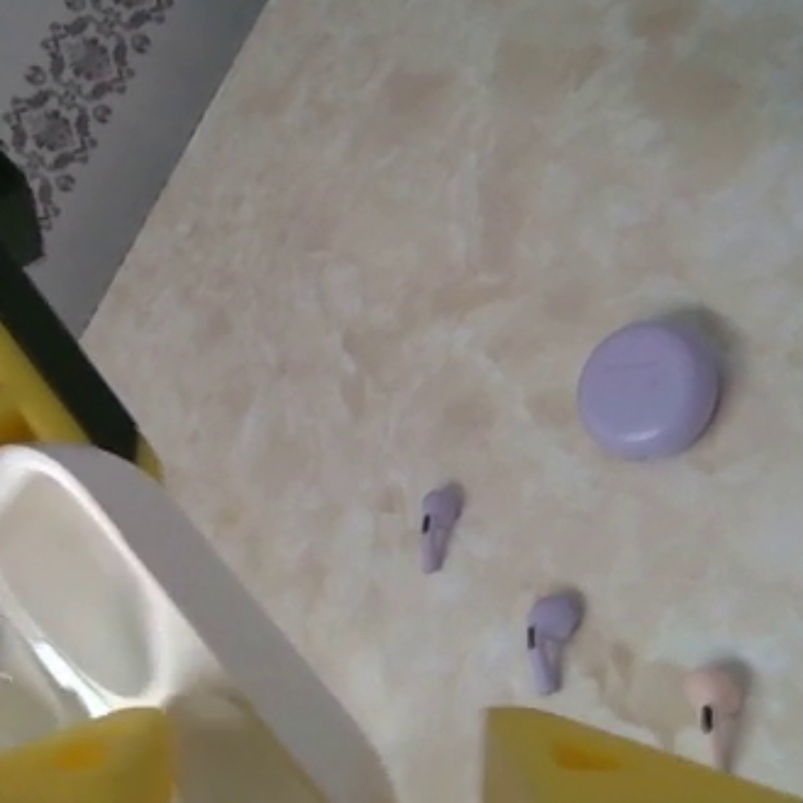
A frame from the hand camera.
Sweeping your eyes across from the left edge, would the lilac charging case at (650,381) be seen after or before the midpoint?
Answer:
After.
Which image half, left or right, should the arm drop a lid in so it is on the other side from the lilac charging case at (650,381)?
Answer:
Left.
